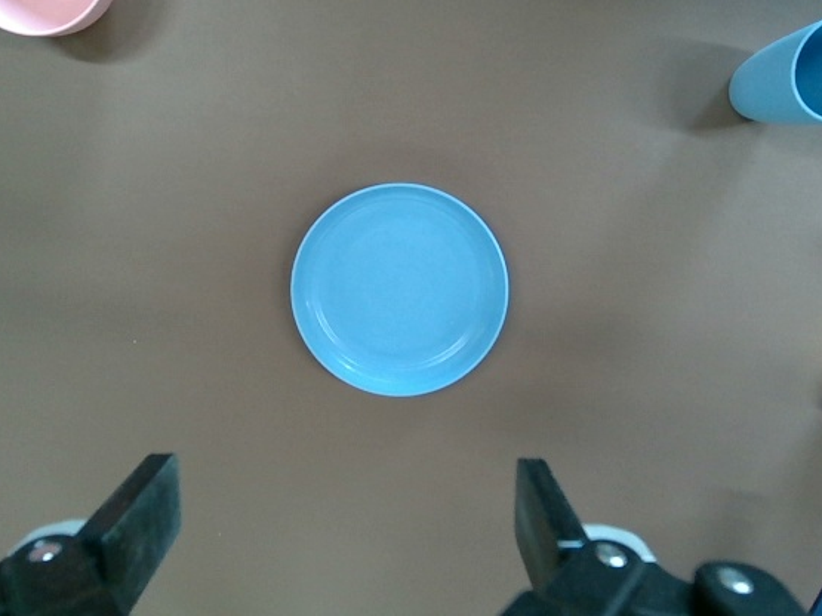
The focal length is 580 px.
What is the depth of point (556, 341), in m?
0.551
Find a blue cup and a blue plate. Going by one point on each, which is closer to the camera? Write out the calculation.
Blue cup: at (790, 67), depth ≈ 42.2 cm
Blue plate: at (402, 274), depth ≈ 54.0 cm
Depths: 42.2 < 54.0
Closer to the camera: blue cup
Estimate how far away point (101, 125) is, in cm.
52.7
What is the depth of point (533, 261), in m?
0.539
